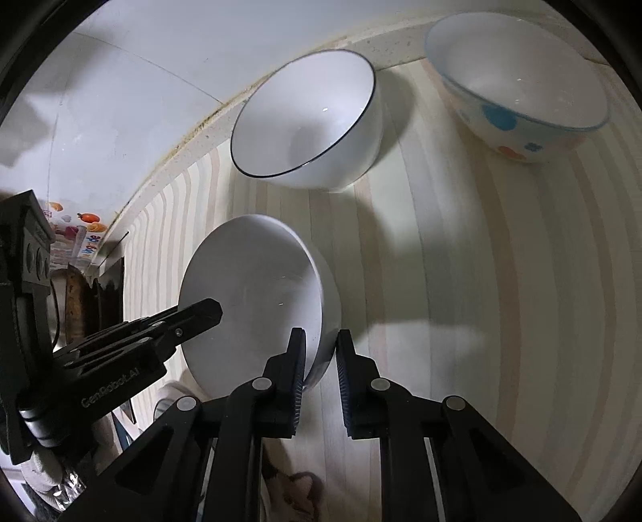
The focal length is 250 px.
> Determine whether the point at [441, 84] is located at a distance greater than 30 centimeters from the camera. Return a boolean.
False
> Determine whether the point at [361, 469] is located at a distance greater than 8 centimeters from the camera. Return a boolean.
True
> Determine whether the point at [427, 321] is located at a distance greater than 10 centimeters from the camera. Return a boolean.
True
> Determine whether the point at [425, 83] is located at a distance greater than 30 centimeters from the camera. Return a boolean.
False
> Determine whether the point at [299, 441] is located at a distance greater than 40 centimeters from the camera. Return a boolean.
False
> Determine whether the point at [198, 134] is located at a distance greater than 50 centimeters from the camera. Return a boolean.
False
